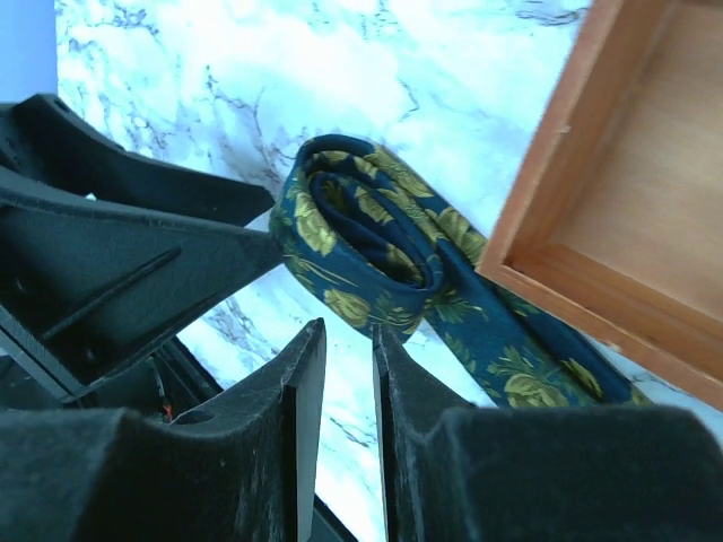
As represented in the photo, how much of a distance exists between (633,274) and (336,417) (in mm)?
182

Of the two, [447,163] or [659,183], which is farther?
[447,163]

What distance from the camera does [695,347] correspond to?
11.4cm

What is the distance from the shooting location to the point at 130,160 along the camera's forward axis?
0.218 meters

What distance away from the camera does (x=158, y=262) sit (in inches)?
5.94

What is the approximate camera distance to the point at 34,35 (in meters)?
0.433

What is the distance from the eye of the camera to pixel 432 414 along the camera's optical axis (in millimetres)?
73

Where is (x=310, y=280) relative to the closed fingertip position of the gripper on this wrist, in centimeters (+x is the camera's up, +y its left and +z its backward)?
(1.7, 1.6, -2.9)

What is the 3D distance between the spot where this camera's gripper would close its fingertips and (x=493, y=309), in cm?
6.2

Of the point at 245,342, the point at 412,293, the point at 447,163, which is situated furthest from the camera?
the point at 245,342

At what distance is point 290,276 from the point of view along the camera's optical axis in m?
0.266

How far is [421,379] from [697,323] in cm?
9.4

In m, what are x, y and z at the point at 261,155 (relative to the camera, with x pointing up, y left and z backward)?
(0.070, 0.061, -0.260)

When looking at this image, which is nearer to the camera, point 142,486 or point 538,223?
point 142,486

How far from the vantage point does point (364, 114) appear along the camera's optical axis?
0.681ft

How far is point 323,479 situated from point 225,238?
0.655ft

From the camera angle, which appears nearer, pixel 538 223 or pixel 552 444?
pixel 552 444

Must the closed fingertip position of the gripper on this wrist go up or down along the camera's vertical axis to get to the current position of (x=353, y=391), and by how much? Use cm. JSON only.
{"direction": "down", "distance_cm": 4.7}

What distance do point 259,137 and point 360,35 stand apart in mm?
88

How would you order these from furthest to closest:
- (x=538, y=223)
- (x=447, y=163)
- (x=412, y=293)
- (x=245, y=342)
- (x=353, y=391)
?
(x=245, y=342)
(x=353, y=391)
(x=447, y=163)
(x=412, y=293)
(x=538, y=223)

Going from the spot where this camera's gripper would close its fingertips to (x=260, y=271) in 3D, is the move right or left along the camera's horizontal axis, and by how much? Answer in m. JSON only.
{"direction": "left", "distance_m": 0.033}

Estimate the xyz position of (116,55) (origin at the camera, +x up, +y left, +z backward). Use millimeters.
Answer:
(172, 196, -345)

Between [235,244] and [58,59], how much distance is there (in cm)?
40.9

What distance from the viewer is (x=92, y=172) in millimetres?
217

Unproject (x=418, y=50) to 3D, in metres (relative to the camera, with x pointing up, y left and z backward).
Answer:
(0.094, -0.022, -0.184)

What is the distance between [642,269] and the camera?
145 mm

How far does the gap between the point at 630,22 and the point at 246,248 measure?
13.2cm
